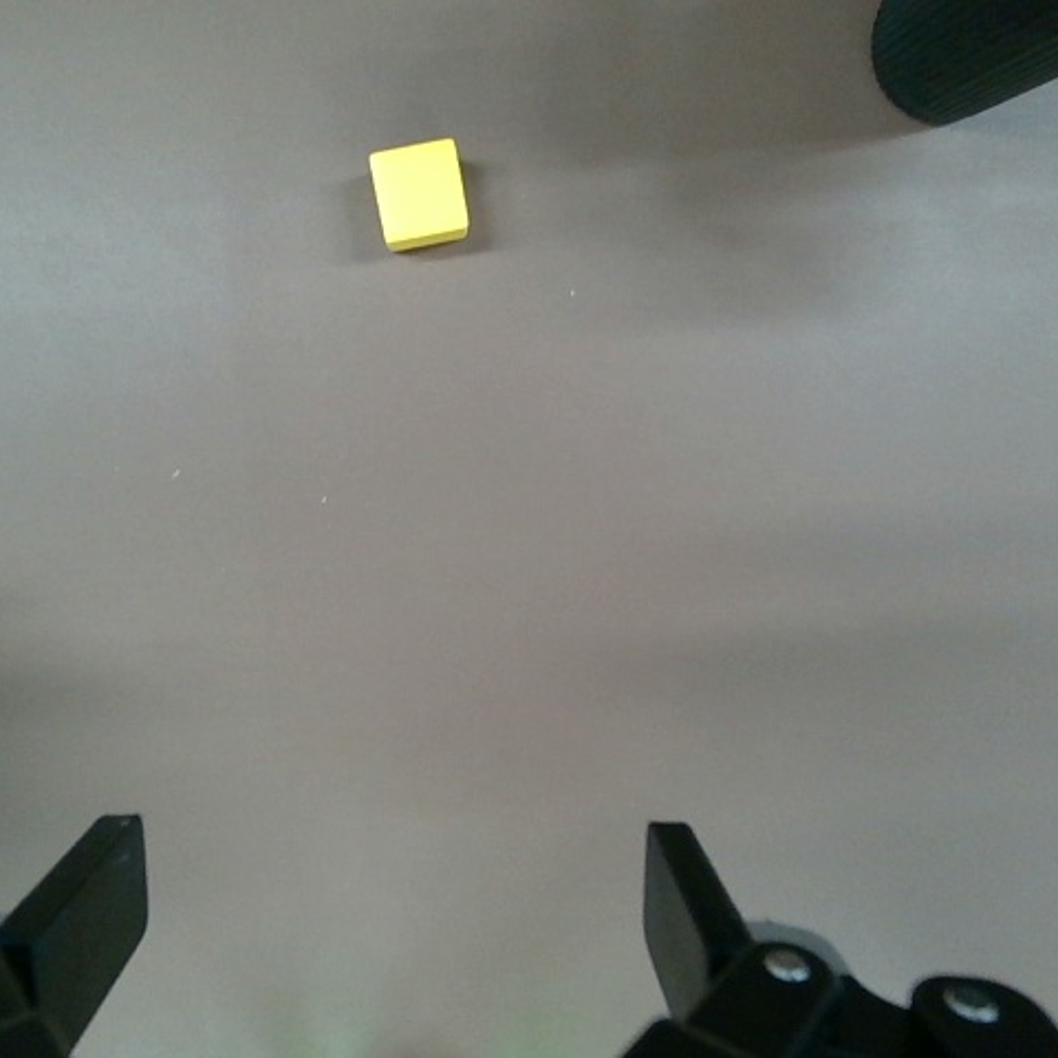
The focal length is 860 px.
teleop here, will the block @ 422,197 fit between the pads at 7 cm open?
Yes
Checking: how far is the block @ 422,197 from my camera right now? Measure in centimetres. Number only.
48.6
